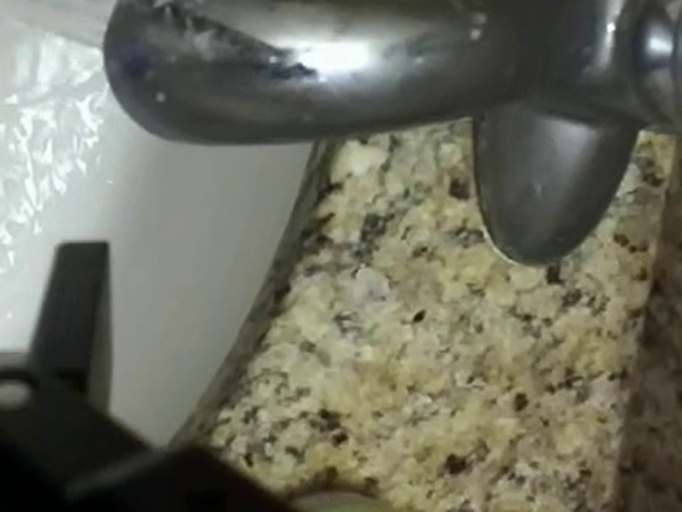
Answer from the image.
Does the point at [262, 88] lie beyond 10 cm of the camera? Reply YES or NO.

YES.

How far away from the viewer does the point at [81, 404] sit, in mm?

About 114 mm.

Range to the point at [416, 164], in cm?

About 32.2 cm.

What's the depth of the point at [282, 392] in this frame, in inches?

About 13.1 in.

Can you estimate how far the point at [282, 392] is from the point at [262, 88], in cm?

About 14.0 cm.

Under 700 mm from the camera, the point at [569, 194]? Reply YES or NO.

YES.

